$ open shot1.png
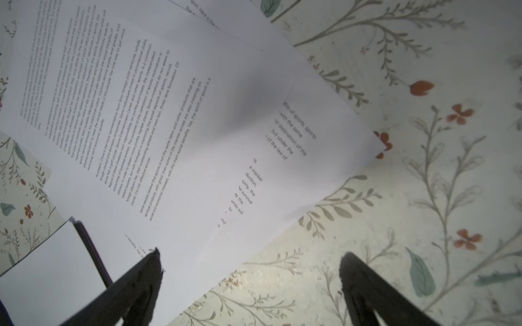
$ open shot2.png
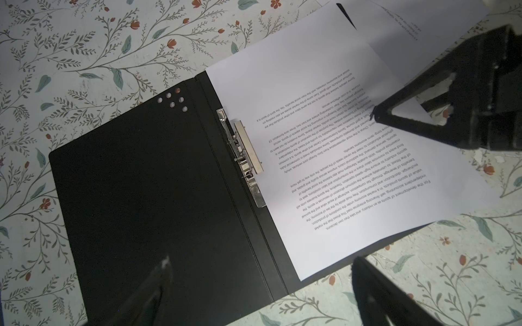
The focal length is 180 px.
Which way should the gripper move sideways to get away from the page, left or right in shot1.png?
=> right
